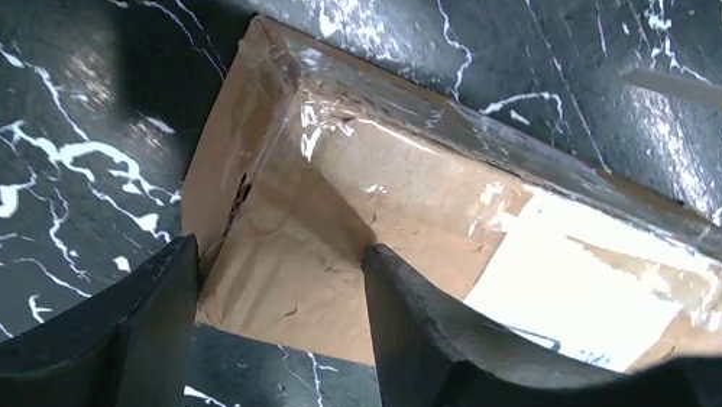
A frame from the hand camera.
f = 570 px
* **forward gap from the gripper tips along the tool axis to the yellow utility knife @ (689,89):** 0.102 m
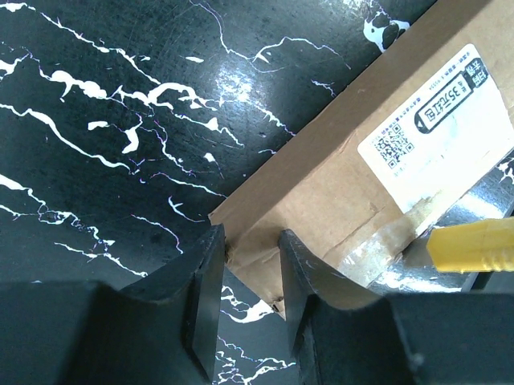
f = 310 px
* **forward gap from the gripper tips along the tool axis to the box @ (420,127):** 0.041 m
